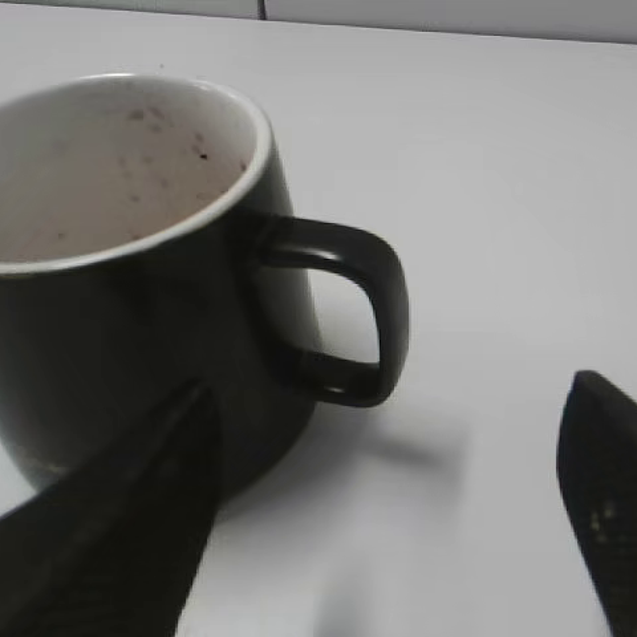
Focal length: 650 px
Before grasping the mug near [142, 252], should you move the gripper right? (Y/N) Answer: N.
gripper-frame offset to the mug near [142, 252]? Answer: 0.047 m to the left, then 0.030 m up, then 0.016 m forward.
